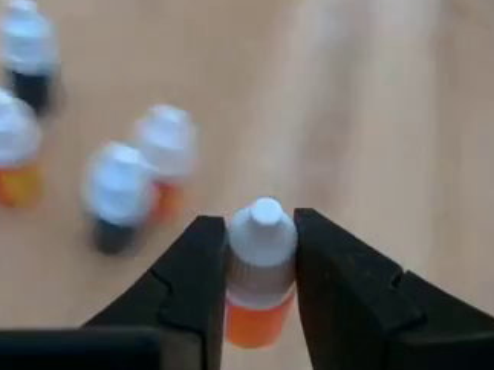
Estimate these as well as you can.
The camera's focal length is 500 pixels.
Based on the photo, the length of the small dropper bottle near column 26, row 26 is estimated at 4.2 centimeters.
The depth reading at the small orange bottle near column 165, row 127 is 14.9 centimeters.
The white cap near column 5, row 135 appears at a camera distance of 14.8 centimeters.
